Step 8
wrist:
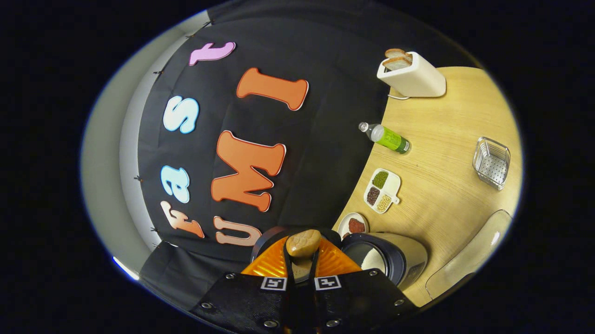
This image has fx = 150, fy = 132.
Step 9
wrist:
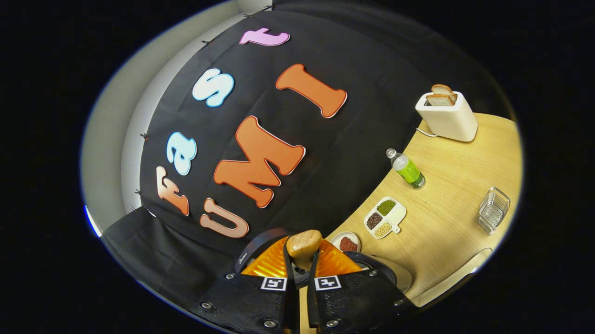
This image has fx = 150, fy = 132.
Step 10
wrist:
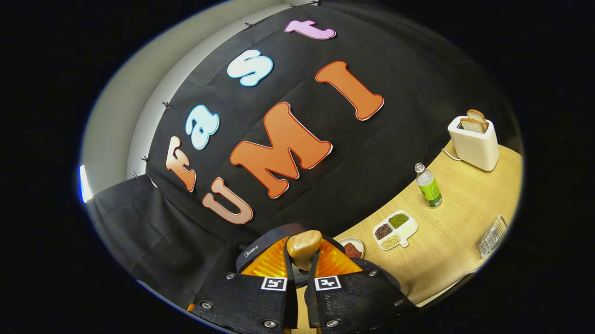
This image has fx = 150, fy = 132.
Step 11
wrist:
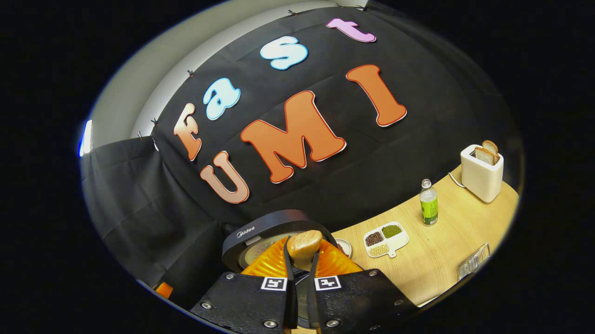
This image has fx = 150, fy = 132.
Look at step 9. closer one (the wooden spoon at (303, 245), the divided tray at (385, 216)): The wooden spoon.
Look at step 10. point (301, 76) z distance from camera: 491 millimeters.
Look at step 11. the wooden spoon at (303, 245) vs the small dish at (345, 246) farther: The small dish.
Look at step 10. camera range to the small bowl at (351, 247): 519 millimeters.
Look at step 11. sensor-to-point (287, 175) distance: 658 millimeters.
